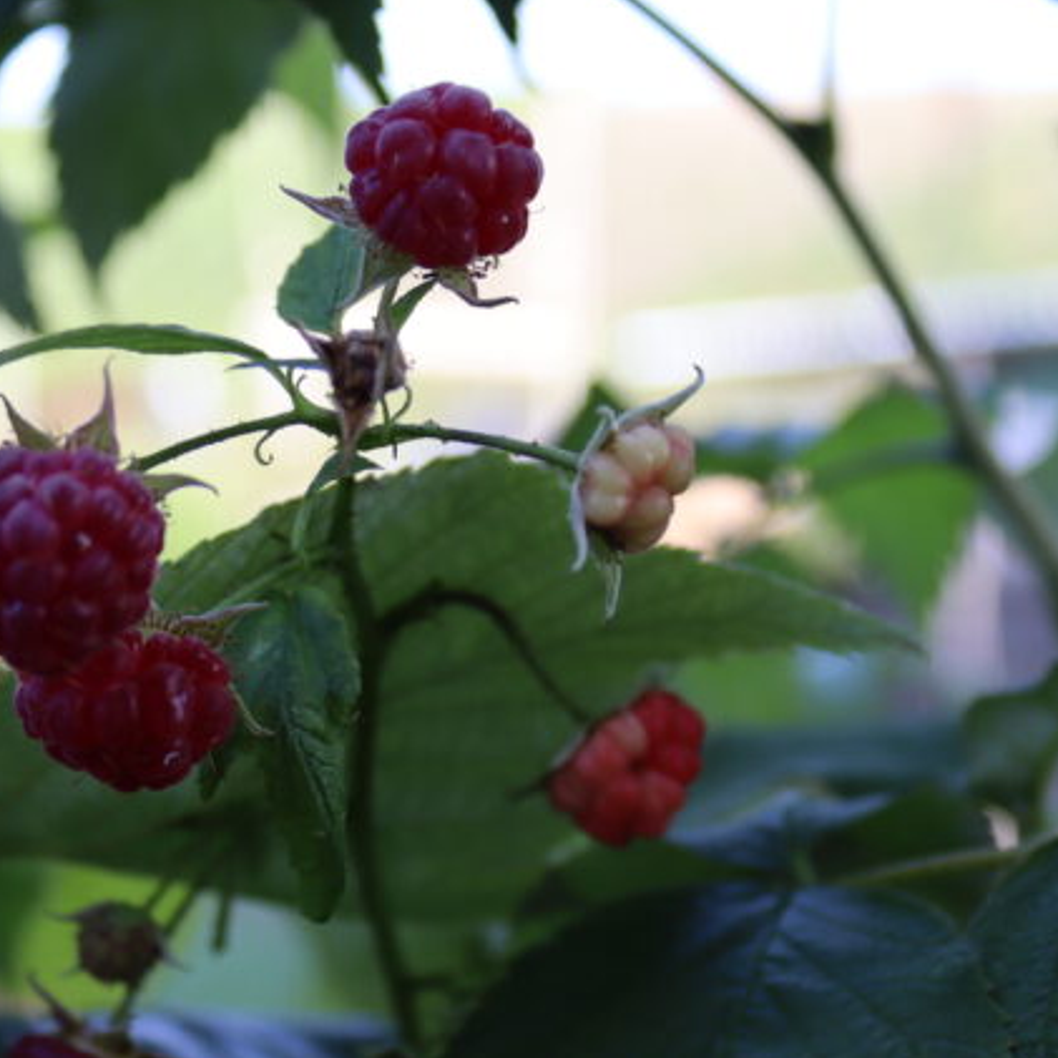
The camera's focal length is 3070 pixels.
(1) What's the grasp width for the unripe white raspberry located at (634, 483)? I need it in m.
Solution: 0.011 m
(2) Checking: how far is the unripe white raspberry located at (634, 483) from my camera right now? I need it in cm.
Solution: 25.8 cm
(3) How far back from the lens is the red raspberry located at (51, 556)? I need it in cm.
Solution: 24.4 cm
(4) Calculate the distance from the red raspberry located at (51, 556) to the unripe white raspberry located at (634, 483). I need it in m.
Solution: 0.050 m
